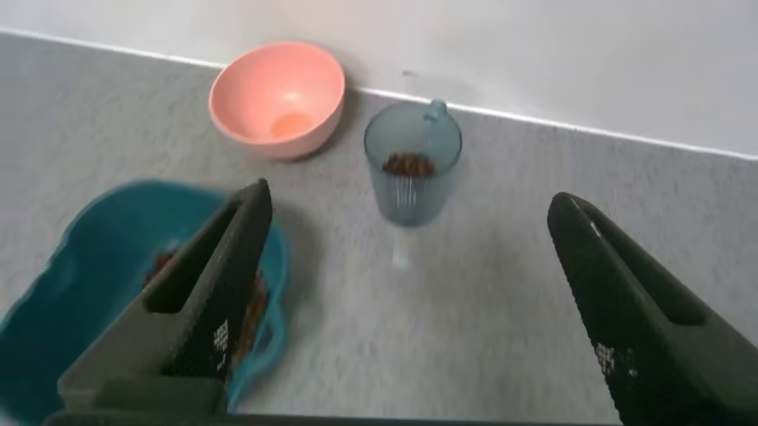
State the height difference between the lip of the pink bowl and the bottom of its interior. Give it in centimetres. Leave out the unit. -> 6.8
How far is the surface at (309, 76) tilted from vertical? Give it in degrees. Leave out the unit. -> 30
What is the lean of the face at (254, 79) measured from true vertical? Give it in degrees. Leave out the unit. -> 27
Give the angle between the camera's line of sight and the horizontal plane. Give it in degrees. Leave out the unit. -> 62
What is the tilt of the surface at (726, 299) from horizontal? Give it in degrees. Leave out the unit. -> 0
